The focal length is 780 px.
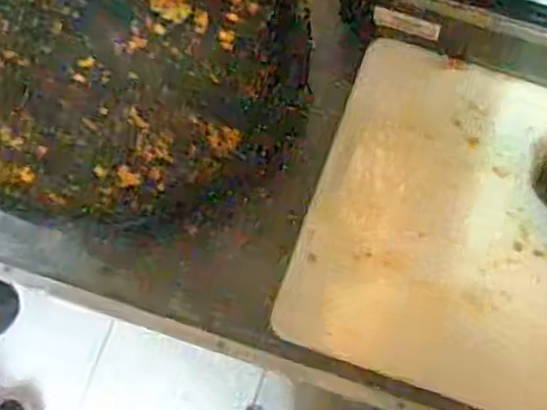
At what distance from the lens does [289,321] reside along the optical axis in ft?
2.254

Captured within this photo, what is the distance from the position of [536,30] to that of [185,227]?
371 mm

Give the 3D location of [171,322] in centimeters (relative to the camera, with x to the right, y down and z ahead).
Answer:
(-8.8, 10.2, 71.2)

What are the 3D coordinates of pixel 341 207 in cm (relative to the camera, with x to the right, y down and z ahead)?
(6.0, 0.2, 67.9)

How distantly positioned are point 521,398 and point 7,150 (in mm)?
492

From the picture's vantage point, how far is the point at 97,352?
4.859ft

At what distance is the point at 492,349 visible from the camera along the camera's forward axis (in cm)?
67.1

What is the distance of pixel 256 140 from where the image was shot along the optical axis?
2.323 ft

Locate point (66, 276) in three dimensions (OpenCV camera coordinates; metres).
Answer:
(-0.178, 0.060, 0.708)

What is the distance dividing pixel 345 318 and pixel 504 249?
15.3 cm

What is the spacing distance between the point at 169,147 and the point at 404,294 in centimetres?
24.5

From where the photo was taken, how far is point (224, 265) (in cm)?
70.7

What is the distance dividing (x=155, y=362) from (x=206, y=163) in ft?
2.776

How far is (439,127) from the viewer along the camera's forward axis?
705 millimetres

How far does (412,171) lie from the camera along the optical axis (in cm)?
68.5

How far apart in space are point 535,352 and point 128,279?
0.357 m

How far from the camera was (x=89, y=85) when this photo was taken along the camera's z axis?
72.5 centimetres

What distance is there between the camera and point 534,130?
0.708m
